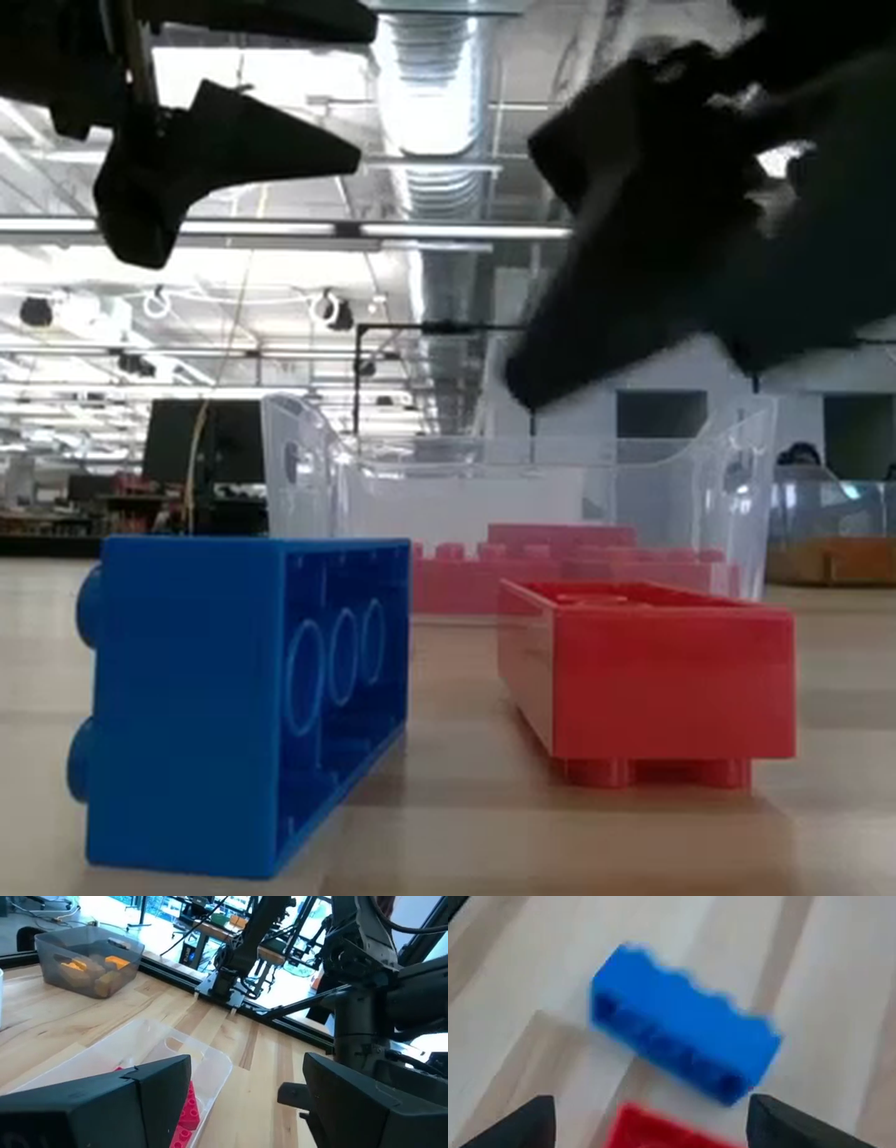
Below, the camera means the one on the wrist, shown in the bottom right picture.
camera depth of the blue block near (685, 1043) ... 0.147 m.
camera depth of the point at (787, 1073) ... 0.180 m.
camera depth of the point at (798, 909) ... 0.216 m.
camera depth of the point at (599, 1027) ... 0.171 m.
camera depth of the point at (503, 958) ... 0.179 m.
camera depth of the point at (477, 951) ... 0.178 m.
